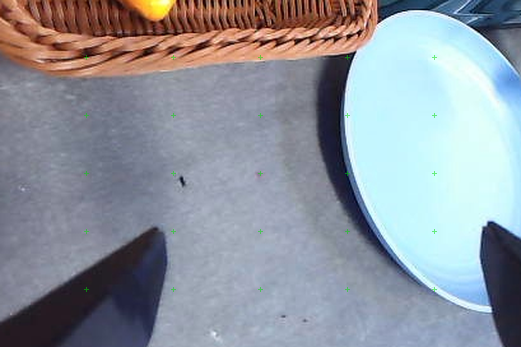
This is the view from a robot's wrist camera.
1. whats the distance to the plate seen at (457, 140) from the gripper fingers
Roughly 31.0 cm
